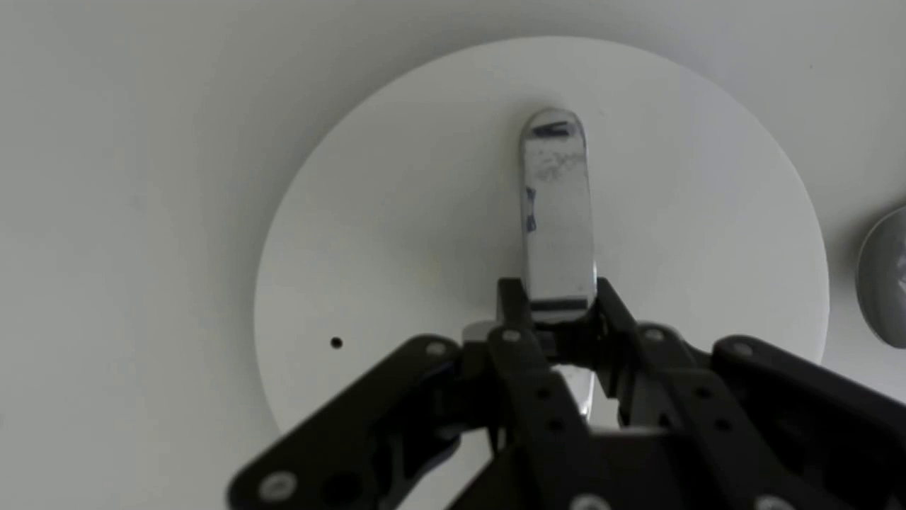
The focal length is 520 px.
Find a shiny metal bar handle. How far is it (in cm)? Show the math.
Position in the image: (558, 212)
Opposite edges: (556, 109), (560, 320)
Size in the image = sqrt((560 - 556)^2 + (320 - 109)^2) = 211 px
Real size: about 6.9 cm
Distance from the camera = focal length * real size / size in the image = 520 * 6.9 / 211 = 17.0 cm
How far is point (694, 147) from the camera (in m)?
0.179
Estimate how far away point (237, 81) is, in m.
0.186
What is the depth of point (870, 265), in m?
0.198
